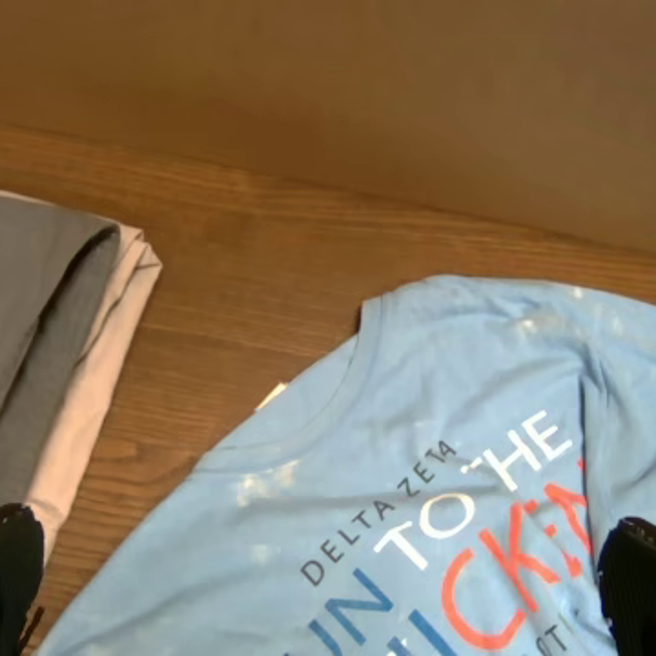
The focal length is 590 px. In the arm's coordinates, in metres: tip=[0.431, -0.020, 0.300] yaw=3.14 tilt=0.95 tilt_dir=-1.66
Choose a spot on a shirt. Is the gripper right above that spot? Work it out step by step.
Shirt: at (471, 492)
Where the gripper would land: (260, 615)
Gap right in the image ~ 0.142 m
Gap up in the image ~ 0.079 m
Image right, in the arm's axes = (cos(yaw), sin(yaw)) = (cos(3.14), sin(3.14)) = (-1.000, 0.002)
Image up, in the arm's axes = (-sin(yaw), cos(yaw)) = (-0.002, -1.000)
Move = gap right * image right + gap up * image up = 0.142 * (-1.000, 0.002) + 0.079 * (-0.002, -1.000) = (-0.142, -0.079) m
New position = tip + move = (0.431, -0.020) + (-0.142, -0.079) = (0.289, -0.099) m
Length of the move = sqrt((-0.142)**2 + (-0.079)**2) = 0.162 m
Lined up (within 0.02 m)? 0.162 >= 0.02, so no
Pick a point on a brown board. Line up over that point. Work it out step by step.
Brown board: at (471, 92)
Where the gripper would land: (260, 615)
Gap right in the image ~ 0.119 m
Gap up in the image ~ 0.318 m
Image right, in the arm's axes = (cos(yaw), sin(yaw)) = (cos(3.14), sin(3.14)) = (-1.000, 0.002)
Image up, in the arm's axes = (-sin(yaw), cos(yaw)) = (-0.002, -1.000)
Move = gap right * image right + gap up * image up = 0.119 * (-1.000, 0.002) + 0.318 * (-0.002, -1.000) = (-0.120, -0.318) m
New position = tip + move = (0.431, -0.020) + (-0.120, -0.318) = (0.311, -0.338) m
Length of the move = sqrt((-0.120)**2 + (-0.318)**2) = 0.340 m
Lined up to begin with (within 0.02 m)? 0.340 >= 0.02, so no
